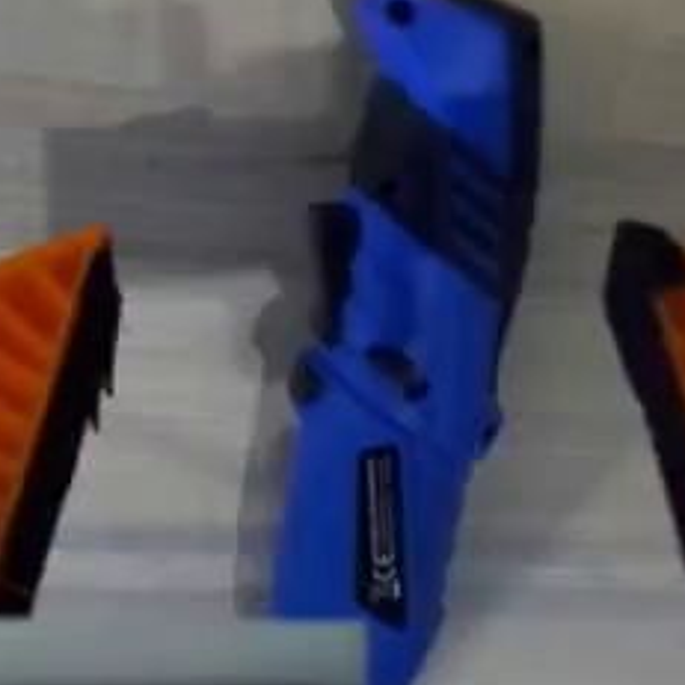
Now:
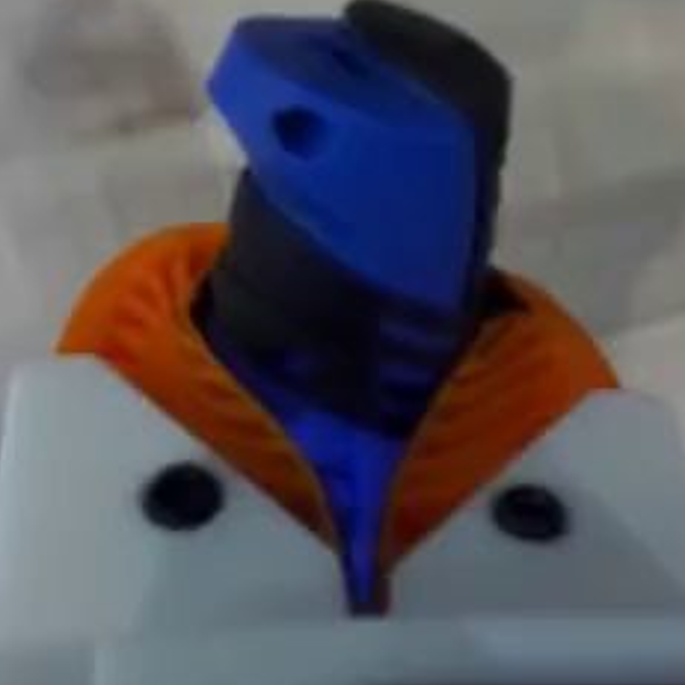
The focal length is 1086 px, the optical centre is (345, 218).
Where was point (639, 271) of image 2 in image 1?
out of view
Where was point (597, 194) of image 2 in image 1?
out of view
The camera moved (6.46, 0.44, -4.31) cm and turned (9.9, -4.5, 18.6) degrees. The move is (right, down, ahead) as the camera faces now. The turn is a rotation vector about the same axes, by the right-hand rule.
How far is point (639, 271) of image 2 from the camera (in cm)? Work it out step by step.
Match in image 1: out of view, so can't triangulate
Depth ≈ 33.7 cm
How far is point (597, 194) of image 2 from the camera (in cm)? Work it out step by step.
Match in image 1: out of view, so can't triangulate
Depth ≈ 33.2 cm
